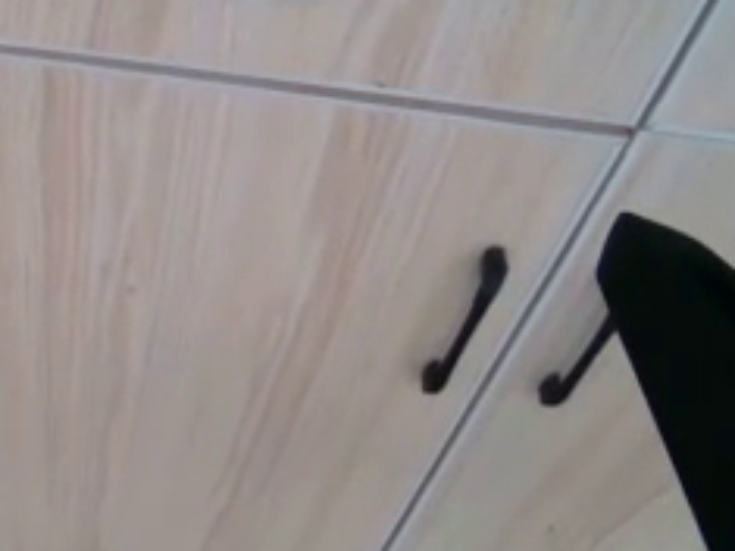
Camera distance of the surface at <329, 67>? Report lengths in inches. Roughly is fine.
That's 20 inches.
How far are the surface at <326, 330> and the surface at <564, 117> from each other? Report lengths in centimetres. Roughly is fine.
~20 centimetres
